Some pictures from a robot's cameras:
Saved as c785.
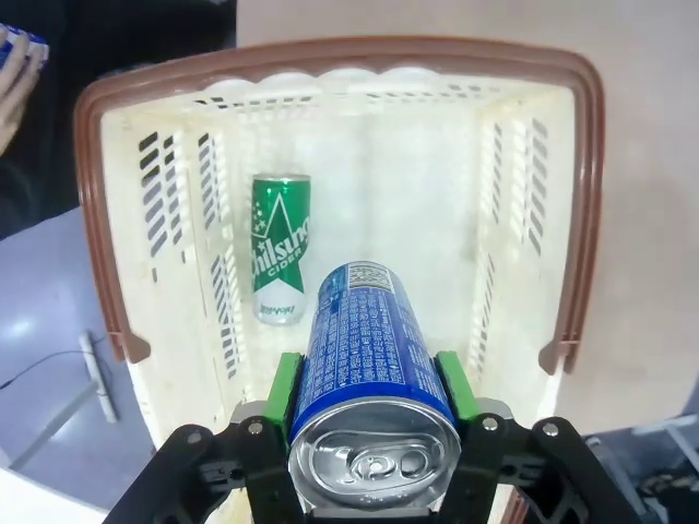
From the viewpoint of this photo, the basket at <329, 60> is 6 inches away.
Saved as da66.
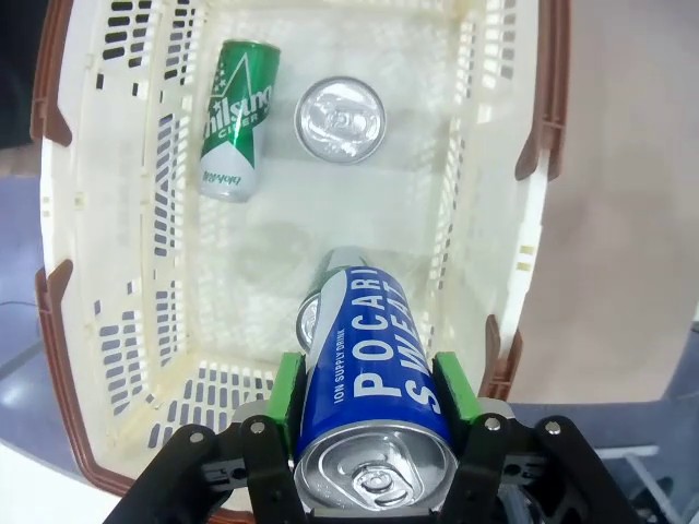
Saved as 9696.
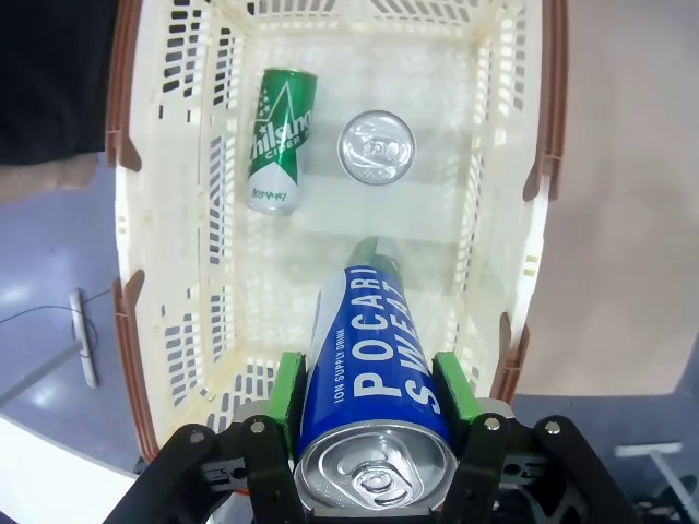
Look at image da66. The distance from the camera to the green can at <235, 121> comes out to 11 inches.
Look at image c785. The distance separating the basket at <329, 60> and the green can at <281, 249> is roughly 8 inches.
